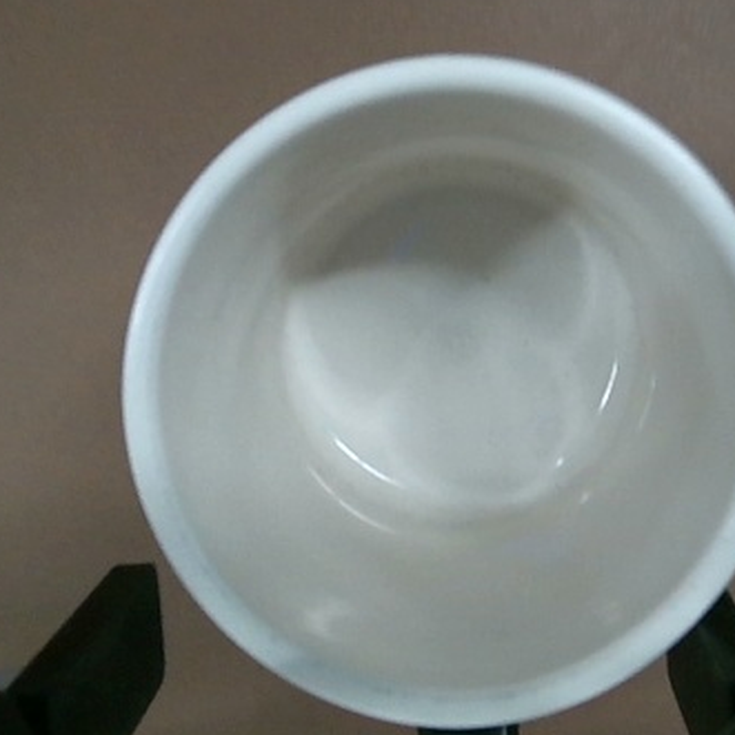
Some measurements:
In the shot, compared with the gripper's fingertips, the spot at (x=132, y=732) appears lower.
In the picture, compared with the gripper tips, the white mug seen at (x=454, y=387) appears higher.
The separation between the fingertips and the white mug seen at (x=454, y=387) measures 4.0 cm.
